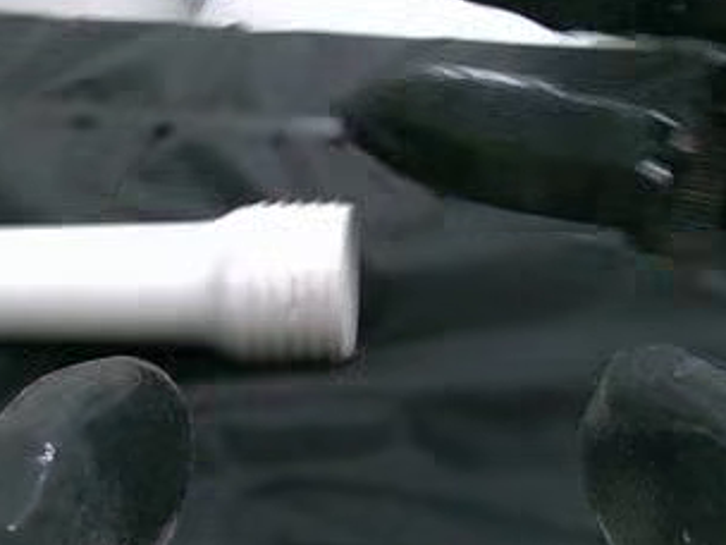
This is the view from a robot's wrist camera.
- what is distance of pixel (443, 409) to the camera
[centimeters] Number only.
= 27.5
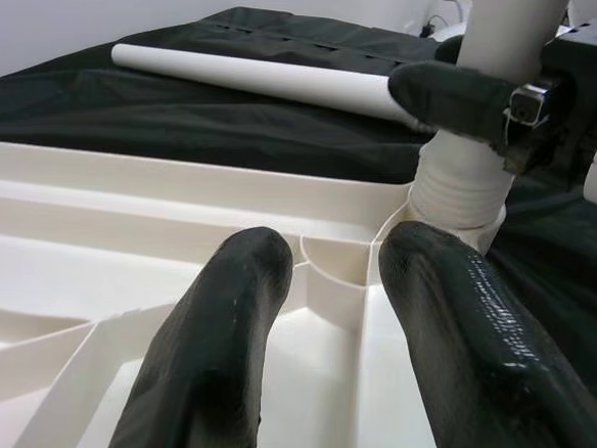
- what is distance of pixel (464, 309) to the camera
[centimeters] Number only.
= 6.3
